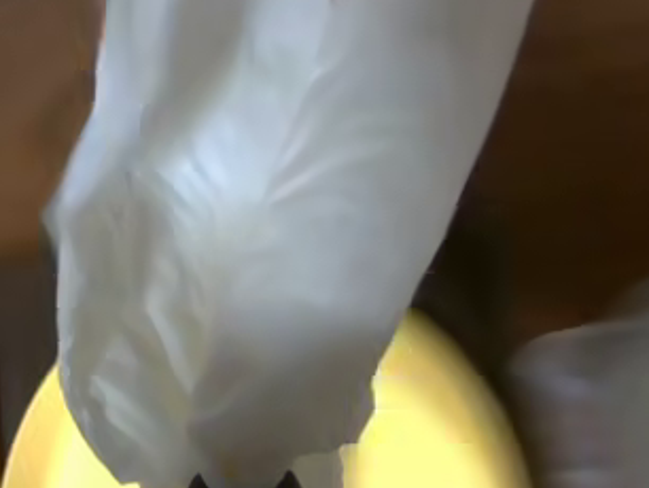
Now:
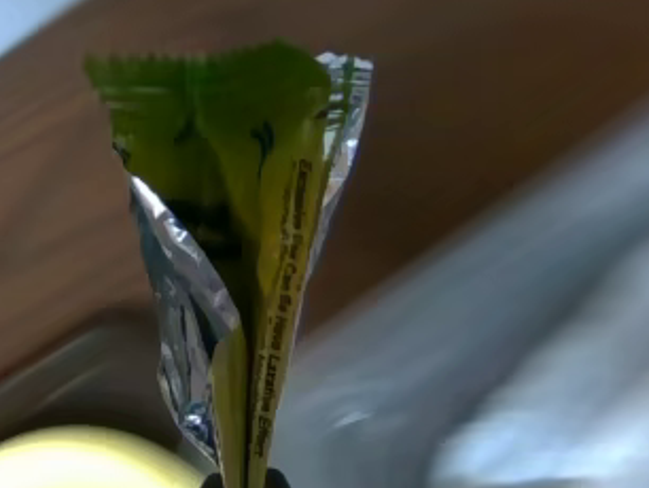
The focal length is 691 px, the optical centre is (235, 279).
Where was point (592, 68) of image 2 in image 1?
out of view
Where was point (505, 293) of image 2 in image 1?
out of view
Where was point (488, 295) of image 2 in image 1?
out of view
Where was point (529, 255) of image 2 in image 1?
out of view
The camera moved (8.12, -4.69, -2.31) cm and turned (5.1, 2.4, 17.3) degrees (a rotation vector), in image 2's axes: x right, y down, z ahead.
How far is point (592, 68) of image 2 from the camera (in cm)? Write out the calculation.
In image 1: out of view, so can't triangulate
Estimated depth ≈ 26.7 cm
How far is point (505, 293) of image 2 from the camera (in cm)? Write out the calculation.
In image 1: out of view, so can't triangulate
Estimated depth ≈ 25.5 cm
